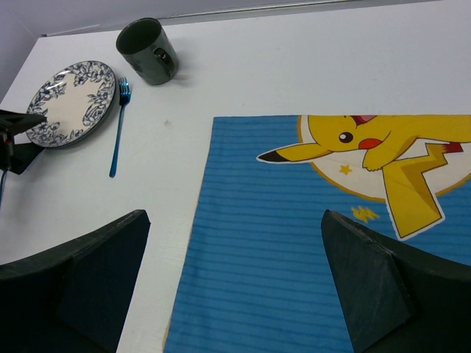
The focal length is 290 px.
To approach the dark grey mug from its side facing toward the gripper, should you come in from the left or right, in the camera's view? Answer: right
Turning the photo upside down by spinning it 180 degrees, on which side would the dark grey mug appear, left or right? Answer: right
